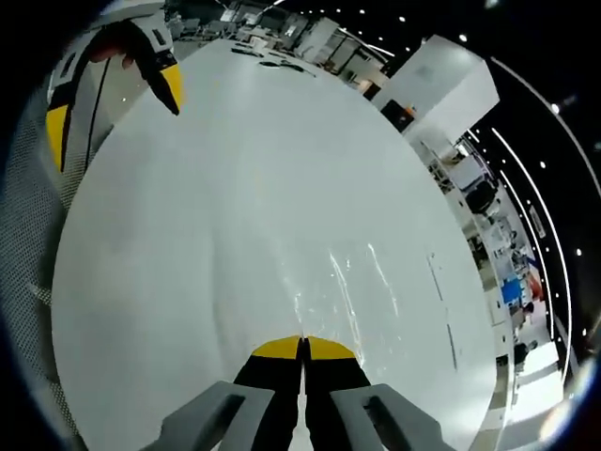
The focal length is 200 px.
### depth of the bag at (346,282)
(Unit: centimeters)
22.7 centimeters.

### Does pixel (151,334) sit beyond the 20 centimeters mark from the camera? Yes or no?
no

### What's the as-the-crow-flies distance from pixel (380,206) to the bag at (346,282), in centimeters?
~20.5 centimeters

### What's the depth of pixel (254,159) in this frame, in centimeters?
24.8 centimeters from the camera.

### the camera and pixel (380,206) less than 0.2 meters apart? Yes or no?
no

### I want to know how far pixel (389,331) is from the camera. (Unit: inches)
It's roughly 8.9 inches from the lens.

